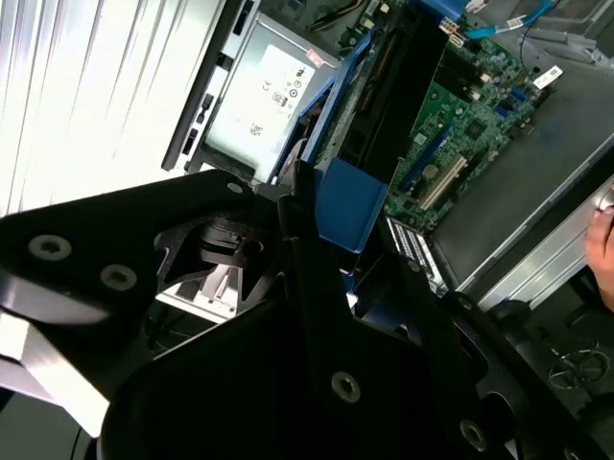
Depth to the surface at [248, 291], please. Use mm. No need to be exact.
Approximately 111 mm.
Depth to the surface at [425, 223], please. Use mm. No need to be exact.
Approximately 550 mm.
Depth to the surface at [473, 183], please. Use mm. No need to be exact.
Approximately 515 mm.
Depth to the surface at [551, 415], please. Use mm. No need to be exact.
Approximately 90 mm.
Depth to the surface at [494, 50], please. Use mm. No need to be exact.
Approximately 432 mm.
